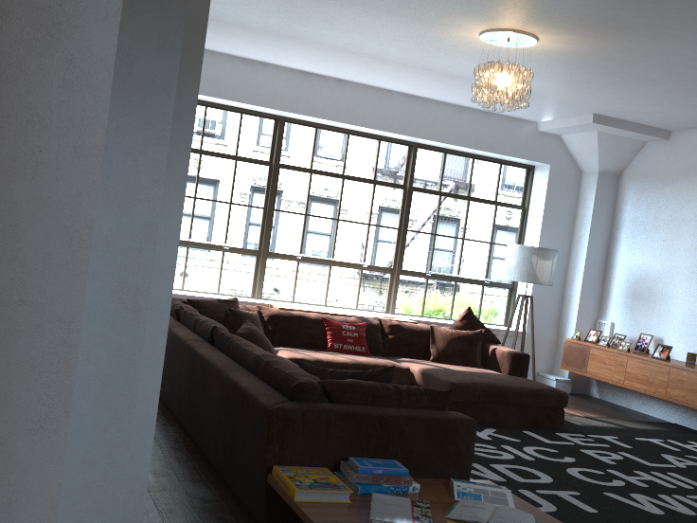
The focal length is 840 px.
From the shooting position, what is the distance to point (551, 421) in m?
7.03

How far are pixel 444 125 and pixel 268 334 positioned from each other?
322 centimetres

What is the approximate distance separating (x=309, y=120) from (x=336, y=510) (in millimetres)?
6181

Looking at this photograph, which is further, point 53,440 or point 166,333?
point 166,333

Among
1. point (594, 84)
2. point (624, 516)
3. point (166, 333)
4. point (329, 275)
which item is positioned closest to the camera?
point (166, 333)

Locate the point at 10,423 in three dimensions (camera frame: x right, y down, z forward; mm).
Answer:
(-534, 257, 1321)

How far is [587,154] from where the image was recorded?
9.49 meters

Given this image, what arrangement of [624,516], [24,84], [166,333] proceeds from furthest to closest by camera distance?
[624,516] > [166,333] > [24,84]

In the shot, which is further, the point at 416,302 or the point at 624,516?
the point at 416,302

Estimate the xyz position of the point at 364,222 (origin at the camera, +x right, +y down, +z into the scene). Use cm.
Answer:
(17, -43, 923)

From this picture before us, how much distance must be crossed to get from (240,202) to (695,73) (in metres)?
4.45

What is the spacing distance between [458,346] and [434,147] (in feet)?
8.53

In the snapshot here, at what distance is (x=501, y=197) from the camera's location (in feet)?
32.4

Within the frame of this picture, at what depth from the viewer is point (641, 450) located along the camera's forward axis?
6654 millimetres

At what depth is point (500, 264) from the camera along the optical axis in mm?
9894

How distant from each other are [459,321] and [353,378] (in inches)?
161

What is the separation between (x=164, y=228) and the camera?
330 centimetres

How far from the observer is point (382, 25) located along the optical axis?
643 cm

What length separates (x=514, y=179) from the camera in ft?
32.6

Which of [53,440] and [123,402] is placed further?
[123,402]

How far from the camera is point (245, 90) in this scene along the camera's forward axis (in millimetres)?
8311

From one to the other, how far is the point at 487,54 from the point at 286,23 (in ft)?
5.38

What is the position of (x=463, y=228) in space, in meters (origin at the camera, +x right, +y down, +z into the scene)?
(1.32, -0.37, 9.68)
